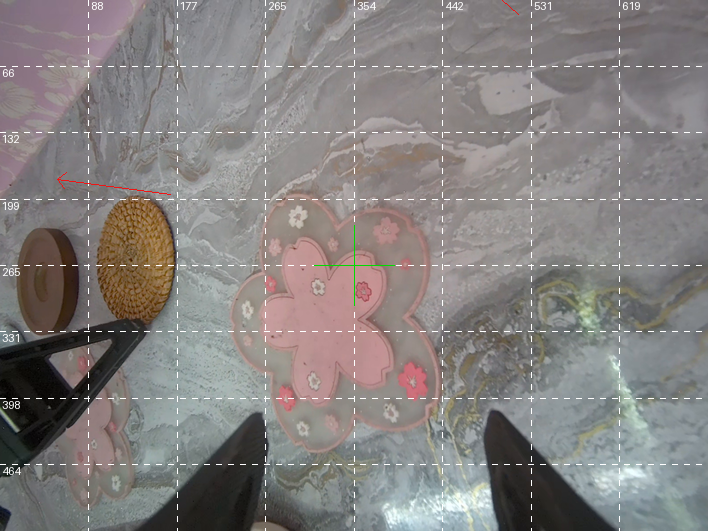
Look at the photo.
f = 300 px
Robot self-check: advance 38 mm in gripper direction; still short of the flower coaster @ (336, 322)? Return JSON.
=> {"result": true}
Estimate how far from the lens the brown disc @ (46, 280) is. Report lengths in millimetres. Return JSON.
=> {"result_mm": 325}
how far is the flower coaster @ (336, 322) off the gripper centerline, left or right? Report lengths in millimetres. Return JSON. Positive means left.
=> {"left_mm": 20}
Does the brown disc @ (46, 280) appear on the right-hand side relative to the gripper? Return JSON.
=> {"result": false}
